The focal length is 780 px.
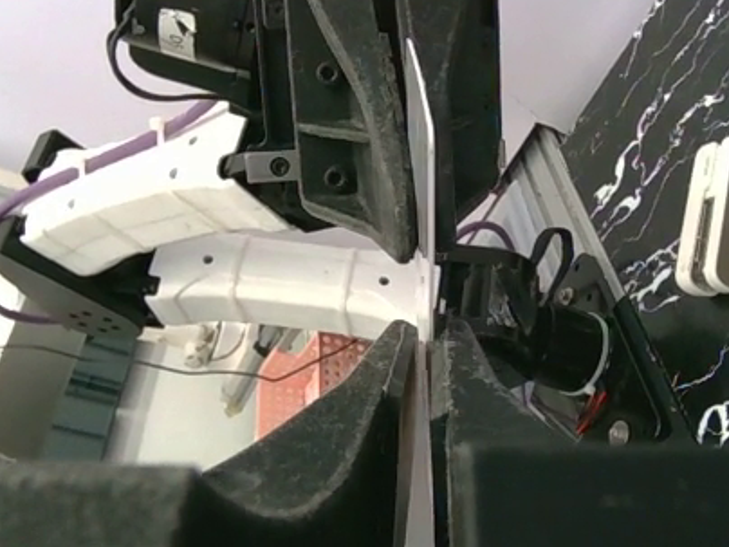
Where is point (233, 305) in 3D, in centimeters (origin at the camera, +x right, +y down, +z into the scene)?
(-8.4, 2.1, 53.4)

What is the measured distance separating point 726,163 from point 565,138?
1.055 ft

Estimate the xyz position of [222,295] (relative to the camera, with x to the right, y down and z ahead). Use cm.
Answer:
(-9.0, 1.4, 52.6)

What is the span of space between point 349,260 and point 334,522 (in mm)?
469

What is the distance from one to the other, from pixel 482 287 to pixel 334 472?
44.6 cm

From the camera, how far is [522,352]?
0.514 meters

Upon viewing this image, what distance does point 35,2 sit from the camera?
715 mm

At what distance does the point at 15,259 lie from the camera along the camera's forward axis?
0.474 meters

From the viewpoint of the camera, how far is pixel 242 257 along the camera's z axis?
0.529m

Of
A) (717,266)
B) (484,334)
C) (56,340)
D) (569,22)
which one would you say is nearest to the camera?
(717,266)

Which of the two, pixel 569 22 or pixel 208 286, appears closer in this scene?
pixel 208 286

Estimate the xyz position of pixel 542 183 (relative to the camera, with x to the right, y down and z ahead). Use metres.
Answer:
(0.179, -0.090, 0.766)

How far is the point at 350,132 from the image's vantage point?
0.210 meters

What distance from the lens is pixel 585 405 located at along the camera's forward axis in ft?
1.873

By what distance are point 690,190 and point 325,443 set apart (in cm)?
47.2

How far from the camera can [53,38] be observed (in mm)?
735

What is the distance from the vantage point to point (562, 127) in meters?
0.796

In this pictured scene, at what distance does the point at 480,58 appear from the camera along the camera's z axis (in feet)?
0.746

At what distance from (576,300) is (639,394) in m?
0.124

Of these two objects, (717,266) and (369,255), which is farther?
(369,255)

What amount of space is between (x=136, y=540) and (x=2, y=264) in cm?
48.7

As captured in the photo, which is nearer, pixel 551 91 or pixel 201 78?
pixel 201 78

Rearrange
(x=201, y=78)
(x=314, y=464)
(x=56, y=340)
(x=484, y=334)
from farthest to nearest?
(x=56, y=340) → (x=484, y=334) → (x=201, y=78) → (x=314, y=464)
